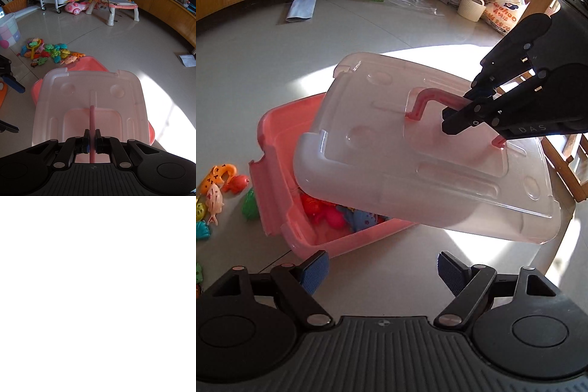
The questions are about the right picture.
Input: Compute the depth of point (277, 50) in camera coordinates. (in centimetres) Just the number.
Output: 51.1
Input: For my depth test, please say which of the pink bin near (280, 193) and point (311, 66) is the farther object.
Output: point (311, 66)
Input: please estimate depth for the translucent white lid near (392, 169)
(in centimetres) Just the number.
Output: 17.9
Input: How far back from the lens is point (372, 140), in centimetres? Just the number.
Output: 18.7
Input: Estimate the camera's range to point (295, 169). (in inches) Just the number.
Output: 6.6
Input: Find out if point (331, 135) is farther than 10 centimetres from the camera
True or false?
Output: true
